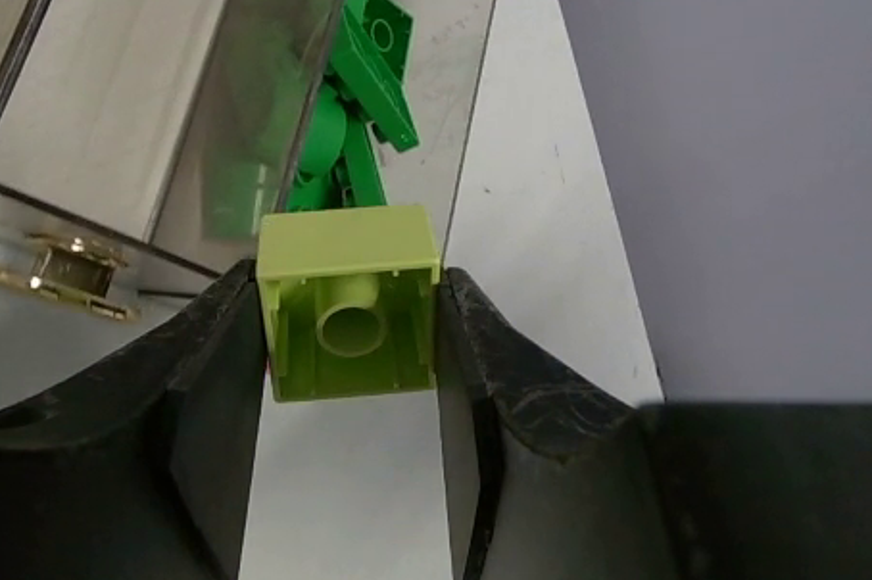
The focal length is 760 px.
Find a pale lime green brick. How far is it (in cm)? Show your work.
Pixel: (348, 277)
Edges: (344, 211), (358, 395)
Span in the image = sqrt((358 - 344)**2 + (395 - 211)**2) = 185 px
True span ~ 3.5 cm
Distance from the camera = focal length * true span / span in the image = 760 * 3.5 / 185 = 14.4 cm
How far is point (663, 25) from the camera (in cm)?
49.6
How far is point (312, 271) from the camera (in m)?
0.130
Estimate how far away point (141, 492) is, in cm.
6.9
